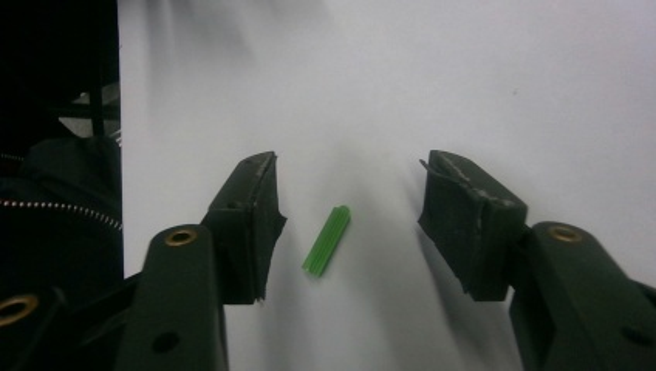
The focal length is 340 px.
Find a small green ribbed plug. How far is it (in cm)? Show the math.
Location: (317, 258)
Opposite edges: (310, 273), (346, 206)
Size in pixels = √((346 − 310)² + (273 − 206)²) = 76 px
Real size ≈ 2.5 cm
Distance from the camera = focal length × real size / size in pixels = 340 × 2.5 / 76 = 11.2 cm
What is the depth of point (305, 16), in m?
0.171
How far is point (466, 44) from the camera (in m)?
0.132
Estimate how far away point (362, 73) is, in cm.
14.3
